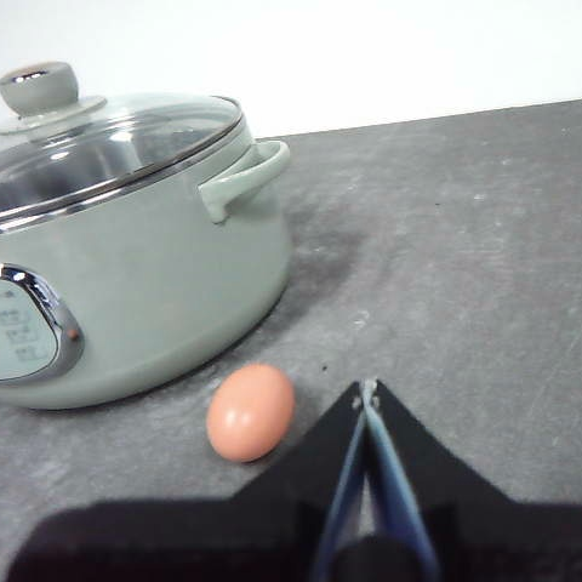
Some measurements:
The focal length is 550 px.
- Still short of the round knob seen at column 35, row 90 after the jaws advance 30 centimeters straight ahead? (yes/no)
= No
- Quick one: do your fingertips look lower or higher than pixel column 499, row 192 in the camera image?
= Lower
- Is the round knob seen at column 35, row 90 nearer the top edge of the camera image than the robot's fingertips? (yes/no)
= Yes
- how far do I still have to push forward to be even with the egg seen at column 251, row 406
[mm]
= 124
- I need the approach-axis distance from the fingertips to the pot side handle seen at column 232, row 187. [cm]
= 20
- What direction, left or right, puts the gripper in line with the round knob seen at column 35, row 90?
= left
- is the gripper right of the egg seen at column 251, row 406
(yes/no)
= Yes
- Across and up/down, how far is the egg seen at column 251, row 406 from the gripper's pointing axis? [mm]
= left: 59, down: 85
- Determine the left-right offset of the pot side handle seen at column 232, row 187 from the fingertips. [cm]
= left: 8
